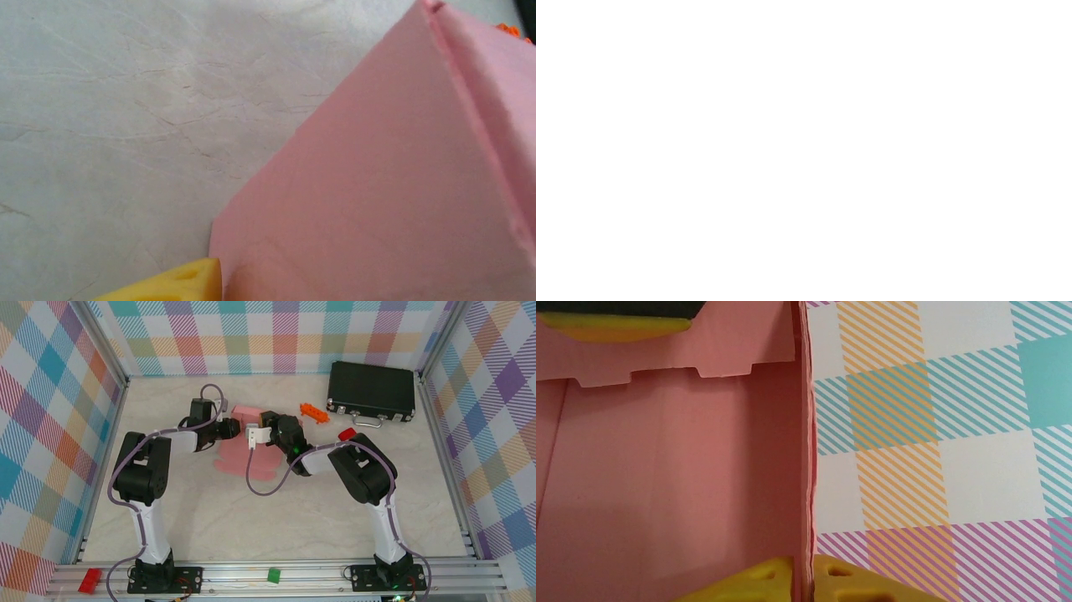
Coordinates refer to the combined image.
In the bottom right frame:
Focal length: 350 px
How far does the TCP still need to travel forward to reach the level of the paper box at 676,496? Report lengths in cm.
3.0 centimetres
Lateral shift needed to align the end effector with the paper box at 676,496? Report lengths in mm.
Left 42 millimetres
